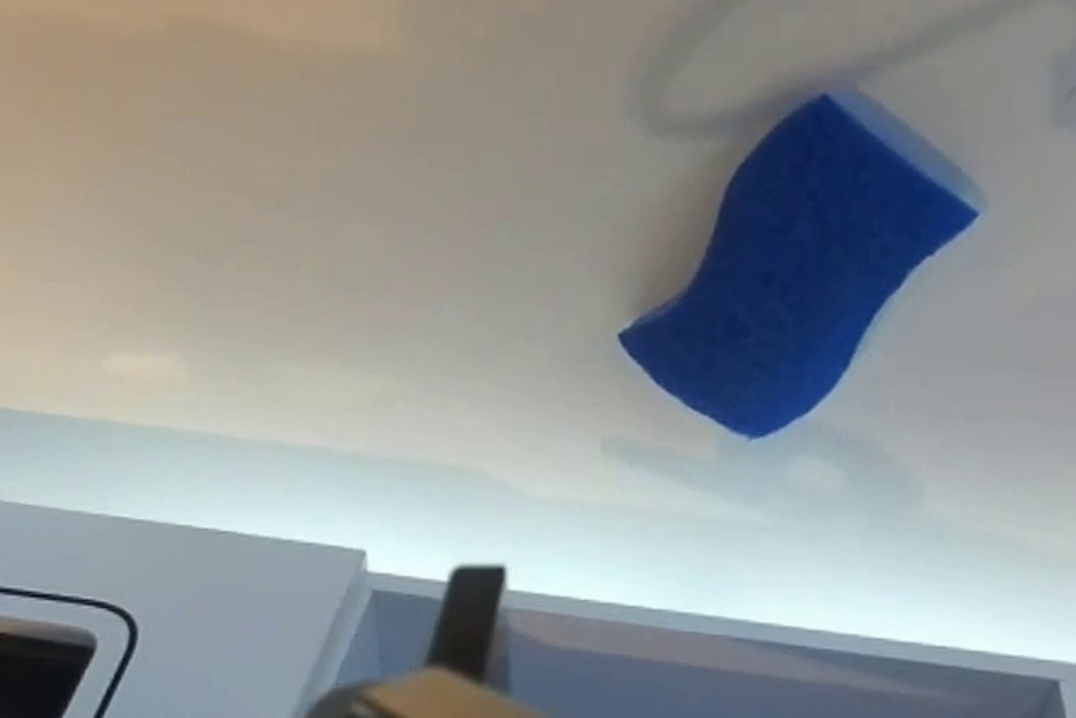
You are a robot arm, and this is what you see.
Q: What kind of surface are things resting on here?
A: A smooth, glossy, pale surface
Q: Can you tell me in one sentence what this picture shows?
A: A blue, wavy-edged sponge lies on a smooth, pale, glossy surface, with a white structure and a dark gripper-like part along the bottom edge.
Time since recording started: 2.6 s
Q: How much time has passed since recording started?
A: 2.6 seconds
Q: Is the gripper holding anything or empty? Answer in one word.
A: Empty
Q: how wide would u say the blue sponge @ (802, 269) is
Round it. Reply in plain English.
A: It measures about 7cm.
